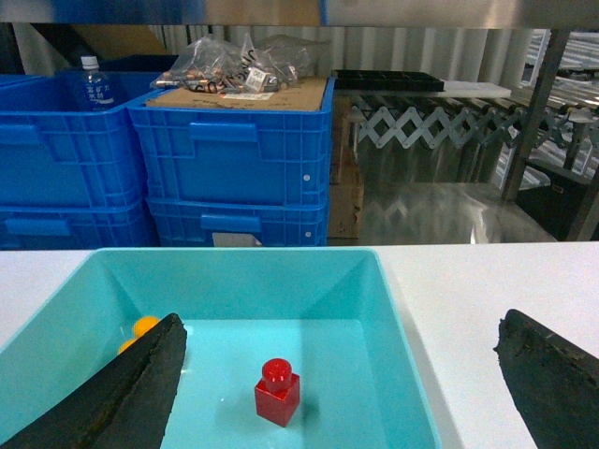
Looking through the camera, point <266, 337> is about 44 cm away.
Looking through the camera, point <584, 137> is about 152 cm away.
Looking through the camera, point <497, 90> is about 164 cm away.
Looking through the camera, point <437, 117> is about 148 cm away.
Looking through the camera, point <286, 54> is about 84 cm away.
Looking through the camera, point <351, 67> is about 199 cm away.
